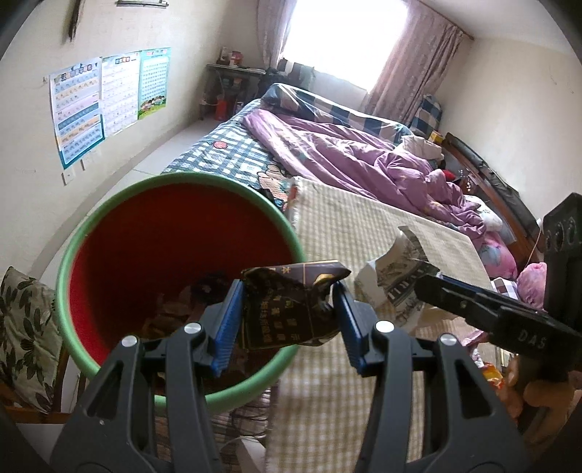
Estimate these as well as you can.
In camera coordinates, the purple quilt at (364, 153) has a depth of 134.0 cm.
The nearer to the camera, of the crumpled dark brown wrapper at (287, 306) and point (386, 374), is point (386, 374).
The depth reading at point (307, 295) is 10.5 cm.
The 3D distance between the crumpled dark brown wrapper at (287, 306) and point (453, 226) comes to 122.6 cm.
